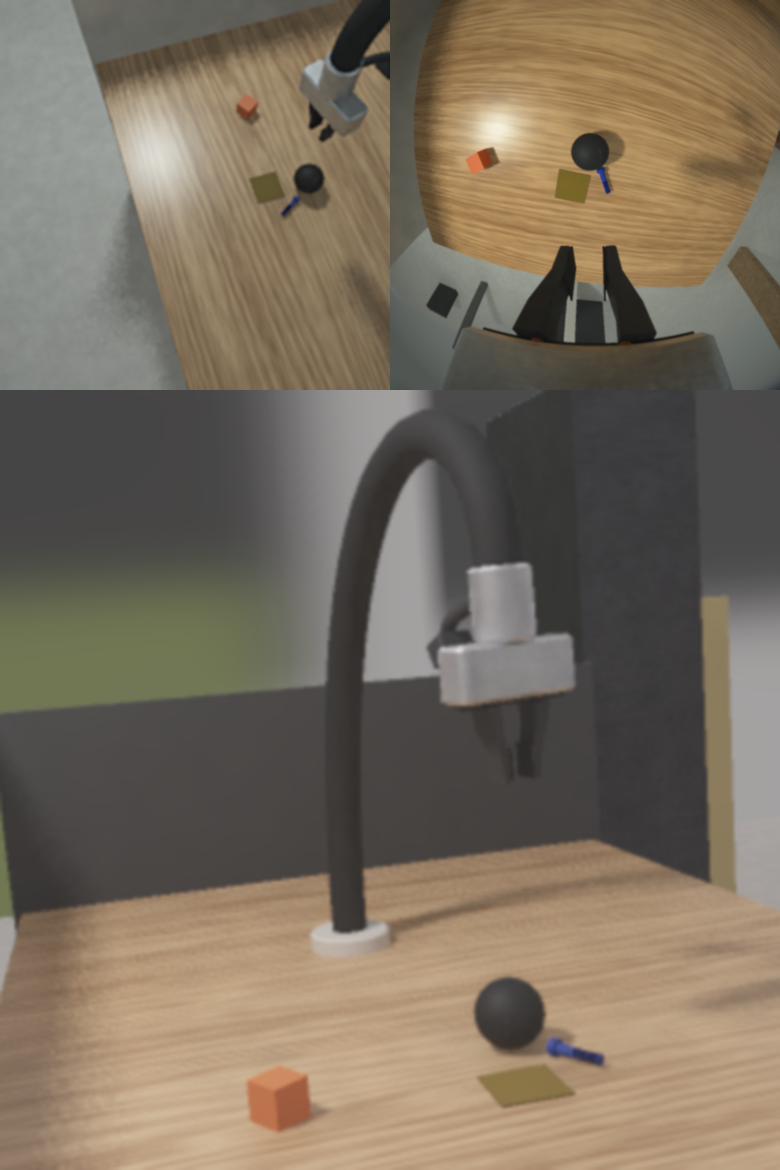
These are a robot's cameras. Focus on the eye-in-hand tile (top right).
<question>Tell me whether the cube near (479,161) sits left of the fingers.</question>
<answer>Yes.</answer>
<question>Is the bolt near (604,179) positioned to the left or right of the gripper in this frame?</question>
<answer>Pretty sure it's right.</answer>
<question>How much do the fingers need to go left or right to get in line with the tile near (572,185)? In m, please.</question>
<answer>Something like 0.046 meters left.</answer>
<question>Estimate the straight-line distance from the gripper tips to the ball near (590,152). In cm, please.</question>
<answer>The fingertips are 17.6 centimeters from the ball near (590,152).</answer>
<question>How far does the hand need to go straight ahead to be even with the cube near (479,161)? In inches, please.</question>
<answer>Roughly 7.6 inches ahead of the tips.</answer>
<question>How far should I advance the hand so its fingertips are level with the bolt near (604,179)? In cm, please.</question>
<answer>Around 22.2 centimeters to go.</answer>
